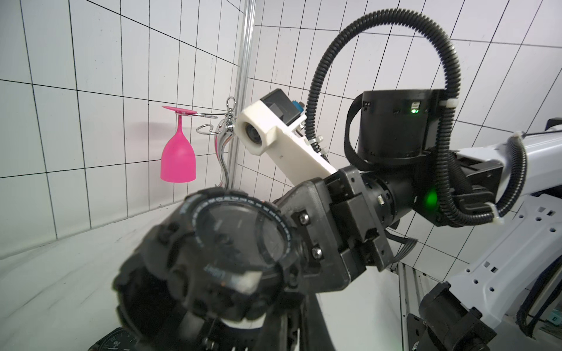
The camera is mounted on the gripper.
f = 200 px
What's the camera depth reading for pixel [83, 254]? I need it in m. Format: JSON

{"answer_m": 0.388}

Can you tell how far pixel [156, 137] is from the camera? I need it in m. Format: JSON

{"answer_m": 0.558}

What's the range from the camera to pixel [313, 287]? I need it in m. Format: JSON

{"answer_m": 0.117}

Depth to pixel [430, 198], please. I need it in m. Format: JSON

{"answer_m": 0.162}

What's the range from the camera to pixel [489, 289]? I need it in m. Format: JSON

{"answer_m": 0.287}

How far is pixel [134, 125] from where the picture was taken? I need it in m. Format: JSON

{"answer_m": 0.501}

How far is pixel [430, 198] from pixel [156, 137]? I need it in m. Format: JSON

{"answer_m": 0.645}

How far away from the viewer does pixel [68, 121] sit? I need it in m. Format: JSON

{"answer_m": 0.397}

